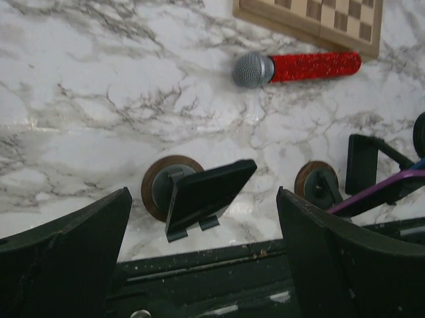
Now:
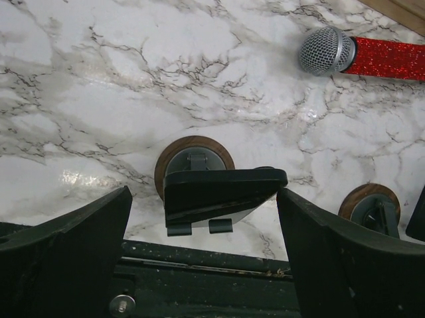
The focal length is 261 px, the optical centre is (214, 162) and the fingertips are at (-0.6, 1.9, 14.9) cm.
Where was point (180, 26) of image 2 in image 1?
[136, 70]
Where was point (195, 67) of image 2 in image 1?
[155, 100]
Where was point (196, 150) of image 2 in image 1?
[172, 167]
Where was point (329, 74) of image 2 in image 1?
[259, 85]
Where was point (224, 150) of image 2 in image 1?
[195, 162]
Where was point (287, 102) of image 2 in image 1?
[233, 113]
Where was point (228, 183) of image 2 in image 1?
[215, 178]
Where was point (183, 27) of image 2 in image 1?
[138, 70]
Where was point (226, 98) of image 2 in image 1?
[186, 120]
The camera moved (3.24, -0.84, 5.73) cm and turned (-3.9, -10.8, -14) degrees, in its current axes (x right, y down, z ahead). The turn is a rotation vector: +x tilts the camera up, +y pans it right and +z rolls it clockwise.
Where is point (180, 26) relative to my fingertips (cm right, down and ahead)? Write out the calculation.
In image 1: (136, 70)
Lens distortion: small
Without the rotation = (136, 70) rotated by (3.9, 10.8, 14) degrees = (212, 42)
Shift in x = 212 − 180 = 32 px
Pixels from centre = 212 − 214 = -2 px
Depth = (focal length × move right − pixels from centre × move ahead) ÷ shift = (261 × 3.24 − (-2) × 5.73) ÷ 32 = (845.64 − (-11.46)) ÷ 32 = 857.1 ÷ 32 = 26.8 cm
Right of the camera = (x − centre x) × depth ÷ focal length = (180 − 214) × 26.8 ÷ 261 = -3.5 cm
Down from the camera = (y − centre y) × depth ÷ focal length = (26 − 162) × 26.8 ÷ 261 = -14.0 cm
From the fingertips = (right, down, depth) − fingertips = (-3.5, -14.0, 26.8) − (-0.6, 1.9, 14.9) = (-2.9, -15.9, 11.9) cm
Would the fingertips close on that exact spot? no
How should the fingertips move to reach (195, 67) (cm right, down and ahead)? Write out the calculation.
In image 1: (155, 100)
Lens distortion: small
Without the rotation = (155, 100) rotated by (3.9, 10.8, 14) degrees = (223, 76)
Shift in x = 223 − 195 = 28 px
Pixels from centre = 223 − 214 = 9 px
Depth = (focal length × move right − pixels from centre × move ahead) ÷ shift = (261 × 3.24 − 9 × 5.73) ÷ 28 = (845.64 − 51.57) ÷ 28 = 794.07 ÷ 28 = 28.4 cm
Right of the camera = (x − centre x) × depth ÷ focal length = (195 − 214) × 28.4 ÷ 261 = -2.1 cm
Down from the camera = (y − centre y) × depth ÷ focal length = (67 − 162) × 28.4 ÷ 261 = -10.3 cm
From the fingertips = (right, down, depth) − fingertips = (-2.1, -10.3, 28.4) − (-0.6, 1.9, 14.9) = (-1.5, -12.2, 13.5) cm
Would the fingertips close on that exact spot? no
